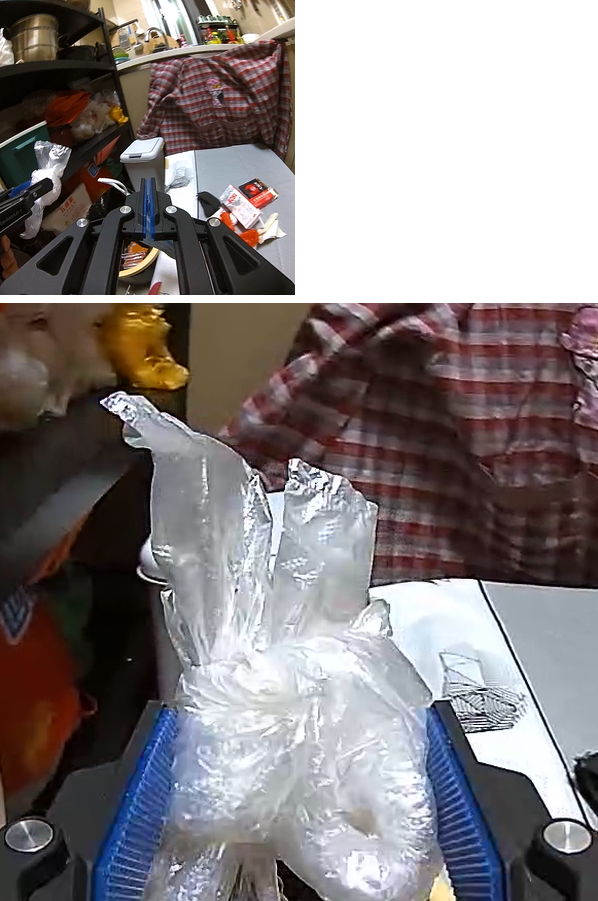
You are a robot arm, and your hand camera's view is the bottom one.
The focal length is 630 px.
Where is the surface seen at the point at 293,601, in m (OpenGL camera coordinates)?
(-0.001, 0.000, -0.137)

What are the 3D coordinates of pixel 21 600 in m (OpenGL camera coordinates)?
(-0.254, -0.001, -0.544)

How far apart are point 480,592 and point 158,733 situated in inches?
24.29

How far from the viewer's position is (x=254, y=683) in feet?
0.389

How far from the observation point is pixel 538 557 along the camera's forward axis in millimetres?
816

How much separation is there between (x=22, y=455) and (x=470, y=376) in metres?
0.529

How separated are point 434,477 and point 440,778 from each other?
767 mm

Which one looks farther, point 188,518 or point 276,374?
point 276,374

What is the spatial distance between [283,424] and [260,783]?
701mm

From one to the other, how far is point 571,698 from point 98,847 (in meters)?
0.519

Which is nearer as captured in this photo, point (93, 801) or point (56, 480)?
point (93, 801)

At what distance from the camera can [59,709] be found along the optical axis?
0.608 metres

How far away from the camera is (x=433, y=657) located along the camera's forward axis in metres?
0.561

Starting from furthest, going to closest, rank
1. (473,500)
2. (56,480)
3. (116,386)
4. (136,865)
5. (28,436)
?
1. (473,500)
2. (116,386)
3. (28,436)
4. (56,480)
5. (136,865)

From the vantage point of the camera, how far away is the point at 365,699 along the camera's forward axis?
0.395 ft

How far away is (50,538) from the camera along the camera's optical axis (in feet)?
1.401

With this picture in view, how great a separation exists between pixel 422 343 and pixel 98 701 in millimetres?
607

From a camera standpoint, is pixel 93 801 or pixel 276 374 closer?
pixel 93 801

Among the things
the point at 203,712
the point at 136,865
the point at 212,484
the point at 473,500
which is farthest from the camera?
the point at 473,500

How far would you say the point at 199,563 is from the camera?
0.434ft

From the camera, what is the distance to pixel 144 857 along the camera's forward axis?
0.299ft

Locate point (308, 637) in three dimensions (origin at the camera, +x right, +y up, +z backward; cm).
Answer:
(0.2, -0.7, -13.4)

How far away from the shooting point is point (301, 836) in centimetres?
10.9
